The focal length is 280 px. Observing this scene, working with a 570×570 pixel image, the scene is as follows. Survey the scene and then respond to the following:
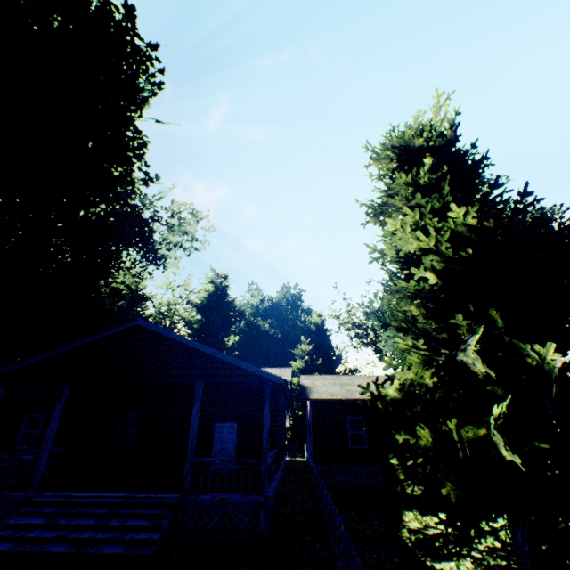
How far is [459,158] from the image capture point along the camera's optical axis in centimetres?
819

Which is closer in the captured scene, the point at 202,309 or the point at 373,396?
the point at 373,396

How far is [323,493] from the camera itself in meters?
9.53

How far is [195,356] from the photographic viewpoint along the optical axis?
1080cm

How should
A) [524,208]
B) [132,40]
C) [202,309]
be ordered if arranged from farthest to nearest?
[202,309]
[132,40]
[524,208]

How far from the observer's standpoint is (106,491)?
9.84 metres

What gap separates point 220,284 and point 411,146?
122 feet

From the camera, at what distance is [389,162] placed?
33.4 ft

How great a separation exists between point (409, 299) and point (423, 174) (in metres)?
4.38

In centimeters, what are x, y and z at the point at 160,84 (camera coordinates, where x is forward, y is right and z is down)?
(1642, -716, -1157)

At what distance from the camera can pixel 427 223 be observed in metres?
7.27

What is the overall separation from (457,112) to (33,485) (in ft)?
59.9

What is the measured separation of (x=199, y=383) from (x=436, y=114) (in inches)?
488

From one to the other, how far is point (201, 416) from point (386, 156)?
14.6 meters

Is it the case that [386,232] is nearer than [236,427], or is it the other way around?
[386,232]

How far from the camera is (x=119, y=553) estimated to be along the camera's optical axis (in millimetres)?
7113

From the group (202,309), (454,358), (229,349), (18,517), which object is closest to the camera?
(454,358)

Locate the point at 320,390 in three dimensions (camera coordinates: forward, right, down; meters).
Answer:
(17.95, 2.22, 6.65)

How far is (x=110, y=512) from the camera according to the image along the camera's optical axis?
324 inches

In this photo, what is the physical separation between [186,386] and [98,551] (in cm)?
541

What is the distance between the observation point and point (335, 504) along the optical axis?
40.3ft

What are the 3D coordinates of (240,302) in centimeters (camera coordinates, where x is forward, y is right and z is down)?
(6862, -1062, 418)

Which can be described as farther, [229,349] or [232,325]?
[232,325]
